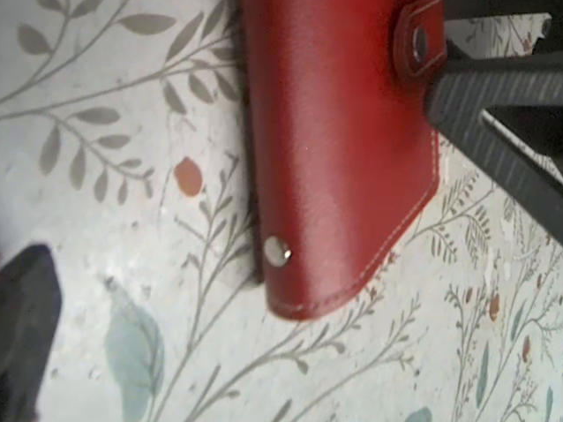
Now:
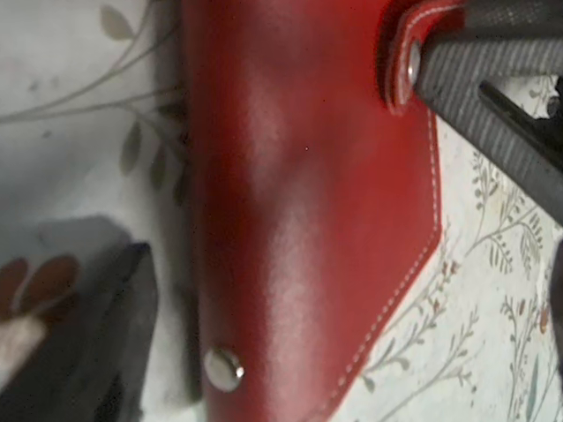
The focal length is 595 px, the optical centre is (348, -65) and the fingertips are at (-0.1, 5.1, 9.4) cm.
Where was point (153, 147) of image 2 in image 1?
[73, 149]
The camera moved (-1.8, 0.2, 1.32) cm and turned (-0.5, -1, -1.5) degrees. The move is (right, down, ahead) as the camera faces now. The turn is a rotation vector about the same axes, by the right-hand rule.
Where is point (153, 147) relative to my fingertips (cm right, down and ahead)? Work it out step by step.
In image 1: (73, 149)
Lens distortion: small
Corrected for the turn = (73, 149) rotated by (0.5, 1, 1.5) degrees = (81, 134)
Shift in x = 81 - 153 = -72 px
Pixels from centre = 81 - 348 = -267 px
Depth = (focal length · move right - pixels from centre · move ahead) / shift = (595 · (-1.8) - (-267) · 1.32) / (-72) = (-1071 - (-352.44)) / (-72) = -718.56 / (-72) = 10.0 cm
Right of the camera ≈ -3.3 cm
Down from the camera ≈ 3.3 cm
From the fingertips = (right, down, depth) - fingertips = (-3.3, 3.3, 10.0) - (-0.1, 5.1, 9.4) = (-3.2, -1.8, 0.6) cm
Between the fingers? maybe
